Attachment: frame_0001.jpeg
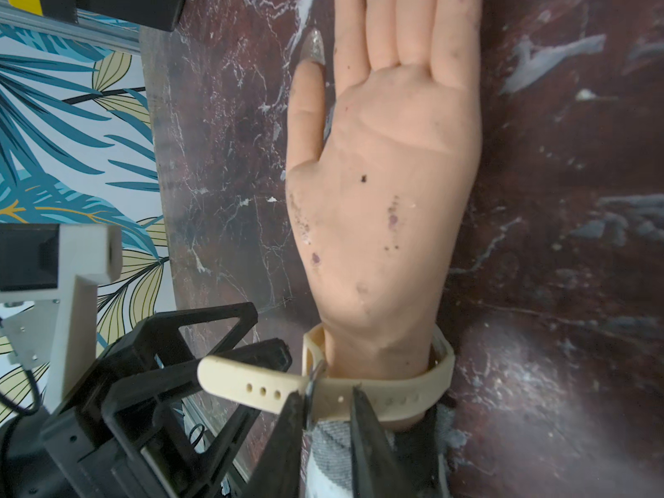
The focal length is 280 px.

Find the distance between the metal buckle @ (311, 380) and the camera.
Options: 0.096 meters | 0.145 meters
0.096 meters
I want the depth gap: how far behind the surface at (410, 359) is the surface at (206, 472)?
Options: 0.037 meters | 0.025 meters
0.025 meters
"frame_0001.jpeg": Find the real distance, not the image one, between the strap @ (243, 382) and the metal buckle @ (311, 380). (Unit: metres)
0.025 meters.
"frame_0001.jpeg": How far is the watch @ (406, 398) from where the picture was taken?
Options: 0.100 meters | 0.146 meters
0.100 meters
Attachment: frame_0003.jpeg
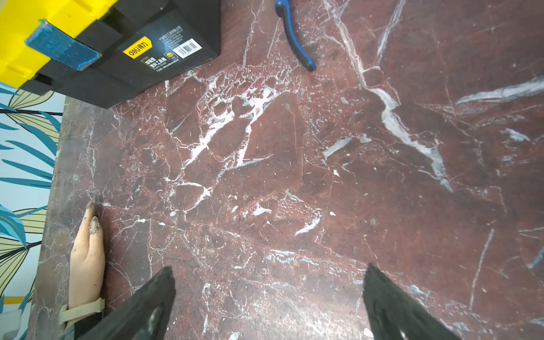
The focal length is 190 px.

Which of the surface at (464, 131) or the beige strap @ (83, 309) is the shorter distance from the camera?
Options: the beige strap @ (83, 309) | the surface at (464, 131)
the surface at (464, 131)
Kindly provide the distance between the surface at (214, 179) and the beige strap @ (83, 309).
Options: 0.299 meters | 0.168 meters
0.299 meters
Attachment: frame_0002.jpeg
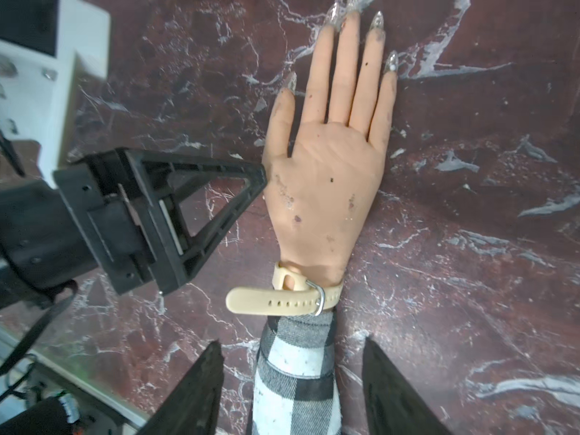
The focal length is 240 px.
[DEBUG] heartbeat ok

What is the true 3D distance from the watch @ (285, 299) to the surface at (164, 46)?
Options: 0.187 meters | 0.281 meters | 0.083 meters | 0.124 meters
0.281 meters
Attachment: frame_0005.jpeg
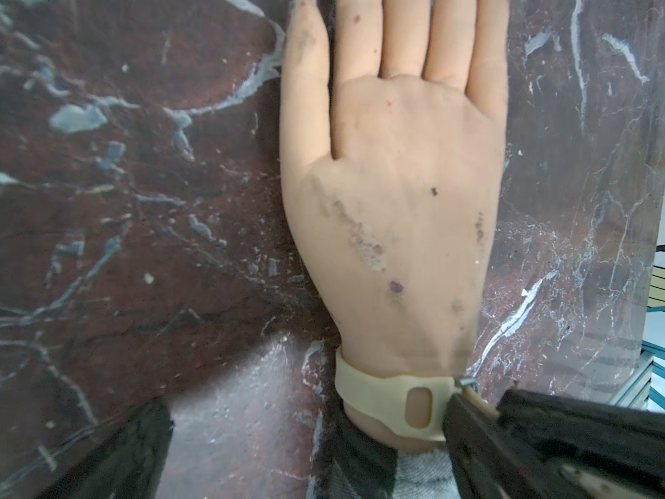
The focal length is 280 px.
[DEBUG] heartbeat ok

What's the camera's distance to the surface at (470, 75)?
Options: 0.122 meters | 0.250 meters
0.122 meters
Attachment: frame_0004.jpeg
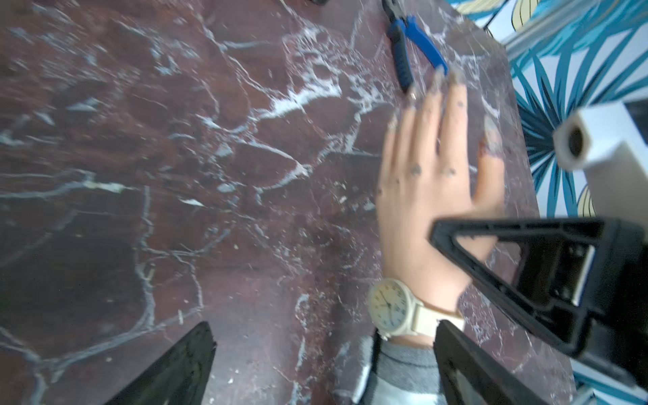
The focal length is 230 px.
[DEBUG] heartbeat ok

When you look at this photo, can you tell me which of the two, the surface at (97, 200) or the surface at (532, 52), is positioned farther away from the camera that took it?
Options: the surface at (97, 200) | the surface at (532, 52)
the surface at (532, 52)
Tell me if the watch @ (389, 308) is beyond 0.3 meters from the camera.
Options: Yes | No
No
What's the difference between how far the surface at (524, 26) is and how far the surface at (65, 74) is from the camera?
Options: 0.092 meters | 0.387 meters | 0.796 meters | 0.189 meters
0.387 meters
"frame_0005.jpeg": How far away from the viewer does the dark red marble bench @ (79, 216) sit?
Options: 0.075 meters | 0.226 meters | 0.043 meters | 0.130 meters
0.075 meters
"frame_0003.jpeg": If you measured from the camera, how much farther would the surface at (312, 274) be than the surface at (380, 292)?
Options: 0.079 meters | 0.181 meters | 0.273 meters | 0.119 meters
0.119 meters
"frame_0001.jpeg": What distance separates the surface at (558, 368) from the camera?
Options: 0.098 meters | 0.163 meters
0.098 meters
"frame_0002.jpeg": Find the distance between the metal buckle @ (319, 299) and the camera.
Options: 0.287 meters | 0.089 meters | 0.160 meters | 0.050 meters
0.160 meters
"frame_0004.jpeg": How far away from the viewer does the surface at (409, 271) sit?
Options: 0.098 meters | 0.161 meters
0.161 meters
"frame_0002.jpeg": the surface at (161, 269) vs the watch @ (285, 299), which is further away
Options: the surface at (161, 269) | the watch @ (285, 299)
the watch @ (285, 299)
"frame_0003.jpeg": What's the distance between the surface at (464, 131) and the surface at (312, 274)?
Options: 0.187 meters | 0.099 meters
0.187 meters
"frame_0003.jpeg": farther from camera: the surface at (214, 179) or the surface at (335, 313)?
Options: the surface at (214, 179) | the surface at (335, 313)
the surface at (214, 179)
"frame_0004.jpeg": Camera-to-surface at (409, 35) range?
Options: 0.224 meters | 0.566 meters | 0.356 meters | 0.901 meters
0.356 meters
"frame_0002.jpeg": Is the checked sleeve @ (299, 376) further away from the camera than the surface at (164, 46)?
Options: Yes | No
No
